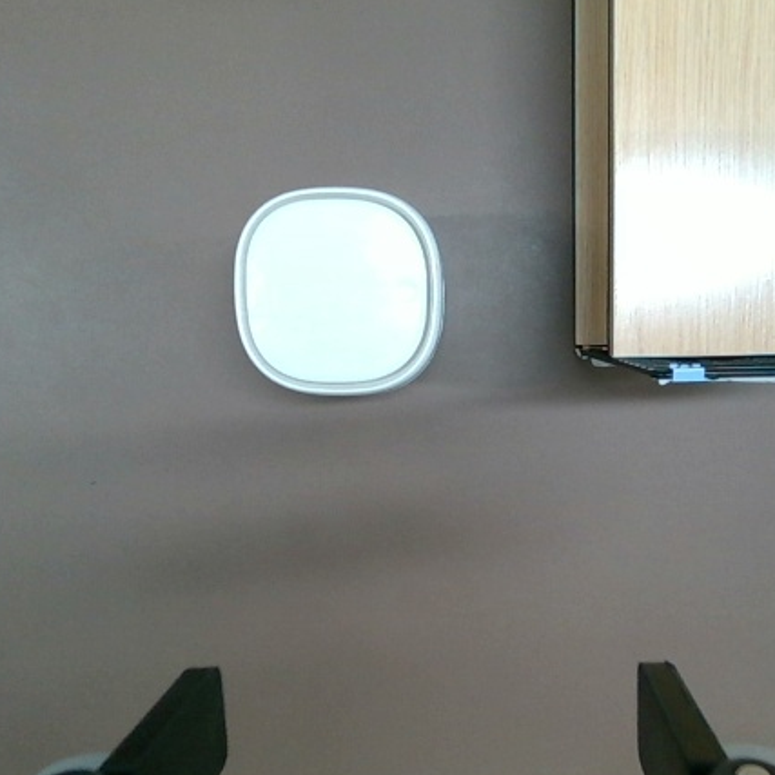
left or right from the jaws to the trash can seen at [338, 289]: Left
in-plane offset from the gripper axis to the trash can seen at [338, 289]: Left: 0.082 m / up: 0.097 m
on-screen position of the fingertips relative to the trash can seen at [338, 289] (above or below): Below
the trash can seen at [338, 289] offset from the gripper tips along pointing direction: 0.300 m
